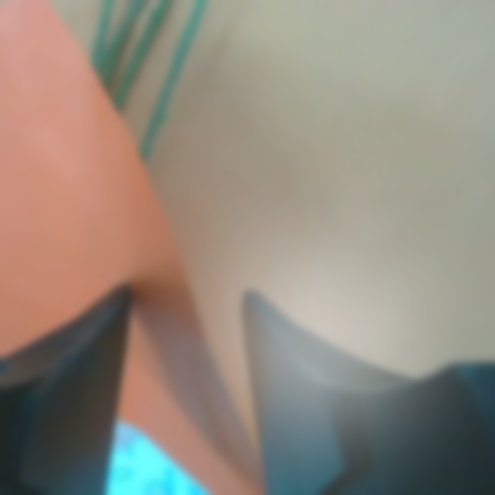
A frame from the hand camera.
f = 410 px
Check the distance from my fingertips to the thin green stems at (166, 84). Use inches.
Around 4.2 in, I'd say.
